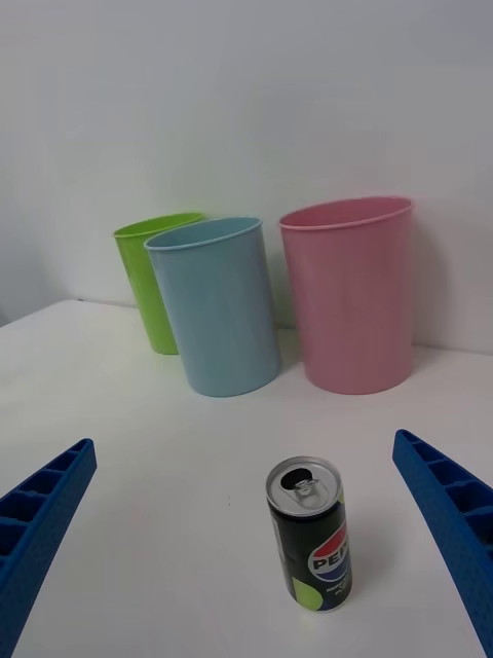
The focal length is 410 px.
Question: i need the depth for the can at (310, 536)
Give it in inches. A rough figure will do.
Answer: 10

